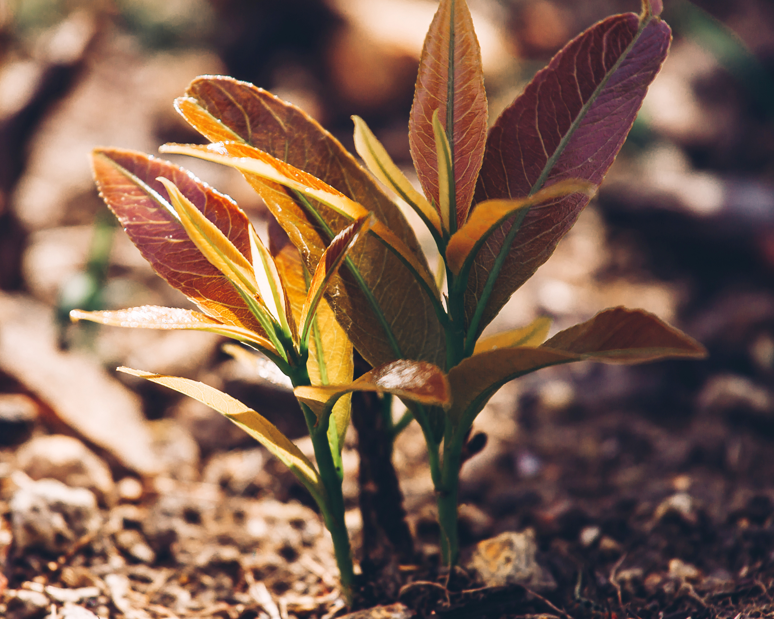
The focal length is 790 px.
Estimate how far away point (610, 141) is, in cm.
13.3
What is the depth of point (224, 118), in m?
0.136
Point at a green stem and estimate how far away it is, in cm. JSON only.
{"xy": [332, 492], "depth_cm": 14.5}
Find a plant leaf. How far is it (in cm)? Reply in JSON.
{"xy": [562, 143], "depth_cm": 13.6}
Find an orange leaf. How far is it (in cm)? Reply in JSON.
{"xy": [303, 231], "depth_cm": 13.7}
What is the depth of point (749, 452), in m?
0.217
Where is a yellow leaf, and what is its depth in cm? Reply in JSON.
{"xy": [172, 322], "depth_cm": 12.3}
